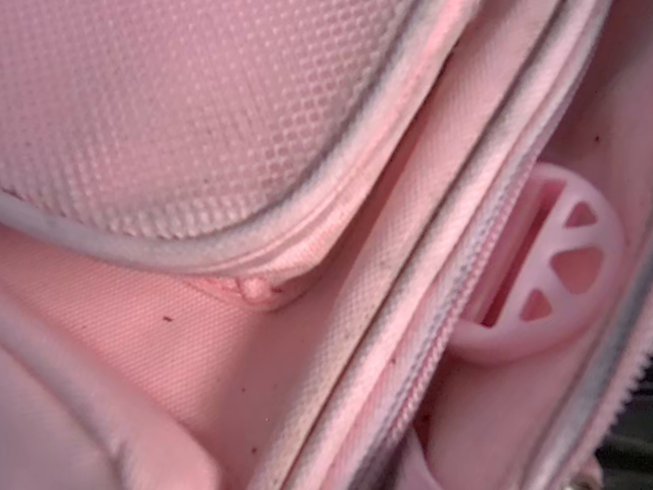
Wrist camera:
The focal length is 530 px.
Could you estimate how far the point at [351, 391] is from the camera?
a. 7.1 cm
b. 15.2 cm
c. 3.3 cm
a.
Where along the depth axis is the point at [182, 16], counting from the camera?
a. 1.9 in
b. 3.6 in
b.
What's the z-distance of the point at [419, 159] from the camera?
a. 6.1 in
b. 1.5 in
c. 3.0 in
c.
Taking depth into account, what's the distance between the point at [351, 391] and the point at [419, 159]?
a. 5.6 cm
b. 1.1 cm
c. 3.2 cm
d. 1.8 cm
c.
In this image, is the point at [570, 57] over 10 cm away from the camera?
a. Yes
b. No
b.
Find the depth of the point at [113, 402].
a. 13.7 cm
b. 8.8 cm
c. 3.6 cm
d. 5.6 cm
b.
